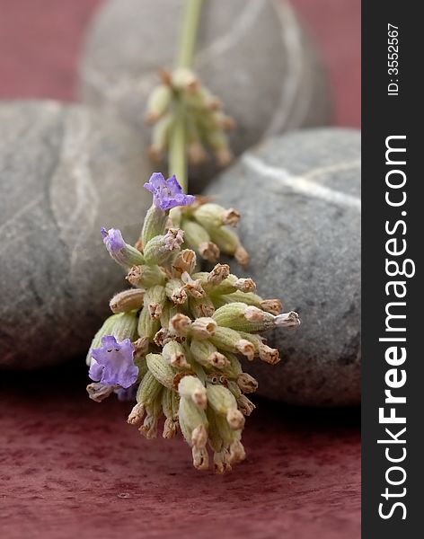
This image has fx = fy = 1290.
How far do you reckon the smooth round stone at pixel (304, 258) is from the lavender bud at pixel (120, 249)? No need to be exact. Around 37 millimeters.
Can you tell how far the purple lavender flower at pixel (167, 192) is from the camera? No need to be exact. Around 182 millimeters.
